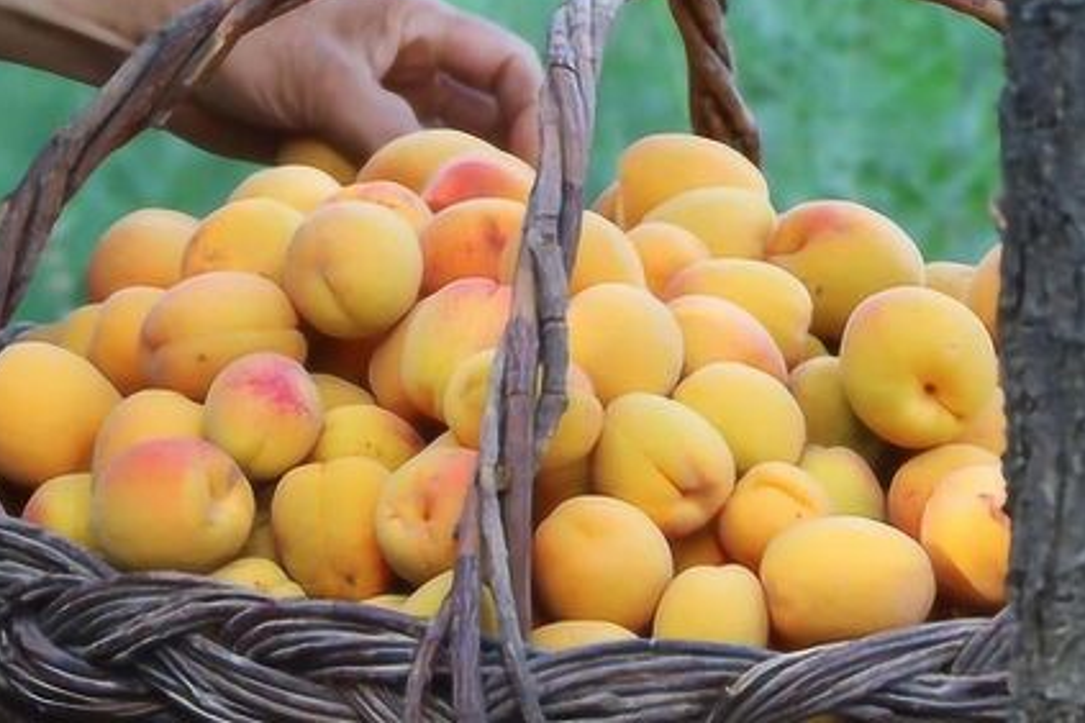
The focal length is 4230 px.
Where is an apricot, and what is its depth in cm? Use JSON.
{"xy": [845, 580], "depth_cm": 121.4}
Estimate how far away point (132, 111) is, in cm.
132.7
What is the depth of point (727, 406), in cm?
127.3
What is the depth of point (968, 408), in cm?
127.8
